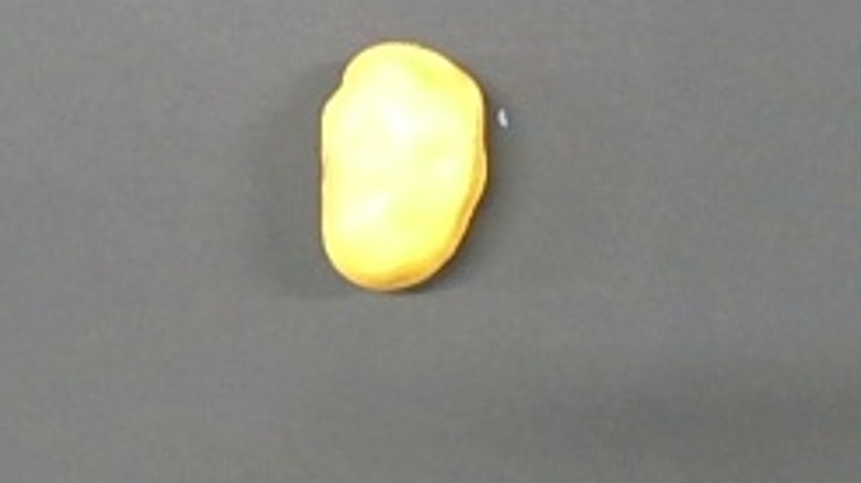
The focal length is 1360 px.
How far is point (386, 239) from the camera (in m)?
0.50
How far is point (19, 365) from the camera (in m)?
0.57
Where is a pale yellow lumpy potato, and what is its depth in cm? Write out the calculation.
Location: (400, 127)
Endpoints: (404, 43), (404, 285)
Apparent span = 285 − 43 = 242 px
Physical span ≈ 9.0 cm
Depth = focal length × physical span ÷ apparent span = 1360 × 9.0 ÷ 242 = 50.6 cm
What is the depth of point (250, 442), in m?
0.57
